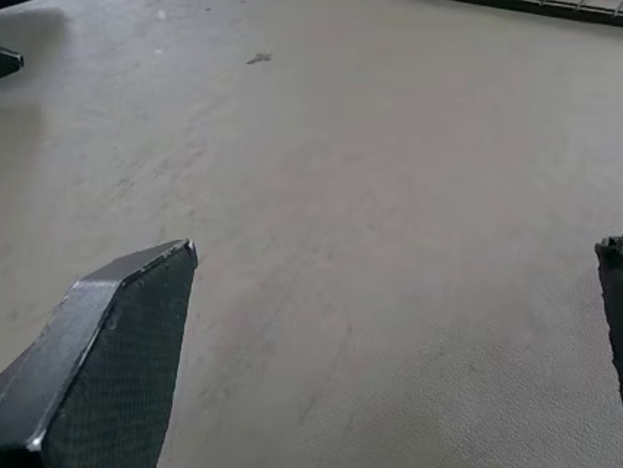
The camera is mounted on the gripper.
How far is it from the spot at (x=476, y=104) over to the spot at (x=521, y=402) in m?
Around 0.093 m

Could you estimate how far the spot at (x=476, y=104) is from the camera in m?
Around 0.167 m

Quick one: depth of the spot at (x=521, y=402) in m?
Around 0.107 m

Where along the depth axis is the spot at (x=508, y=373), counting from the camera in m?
Around 0.111 m

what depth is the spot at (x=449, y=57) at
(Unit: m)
Around 0.185 m

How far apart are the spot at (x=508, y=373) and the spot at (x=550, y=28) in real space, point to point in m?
Around 0.131 m

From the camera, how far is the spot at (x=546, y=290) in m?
Around 0.121 m

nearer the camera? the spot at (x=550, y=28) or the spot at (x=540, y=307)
The spot at (x=540, y=307)

